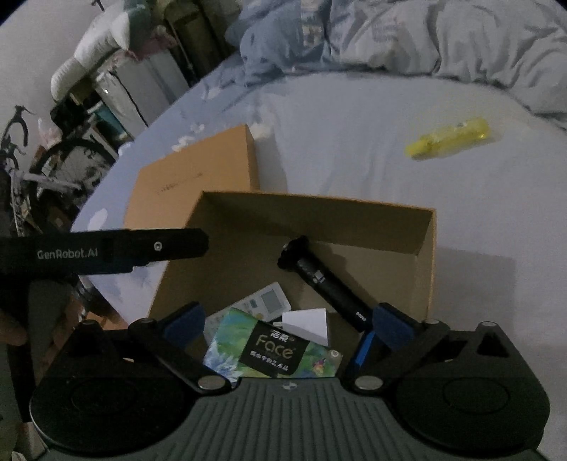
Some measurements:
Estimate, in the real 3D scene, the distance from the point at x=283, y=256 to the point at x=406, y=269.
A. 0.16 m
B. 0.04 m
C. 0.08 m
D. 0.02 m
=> A.
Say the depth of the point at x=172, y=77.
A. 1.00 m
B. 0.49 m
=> A.
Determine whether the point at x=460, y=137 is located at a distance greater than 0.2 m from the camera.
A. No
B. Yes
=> B.
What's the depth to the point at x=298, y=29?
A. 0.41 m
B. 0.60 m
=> B.
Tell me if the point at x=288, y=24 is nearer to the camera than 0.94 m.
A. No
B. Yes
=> B.
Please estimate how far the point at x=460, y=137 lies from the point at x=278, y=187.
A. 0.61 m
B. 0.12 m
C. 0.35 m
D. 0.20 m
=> C.
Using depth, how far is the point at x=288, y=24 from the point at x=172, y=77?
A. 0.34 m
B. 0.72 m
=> B.
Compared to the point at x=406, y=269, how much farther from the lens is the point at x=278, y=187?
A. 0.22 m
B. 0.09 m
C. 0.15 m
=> C.
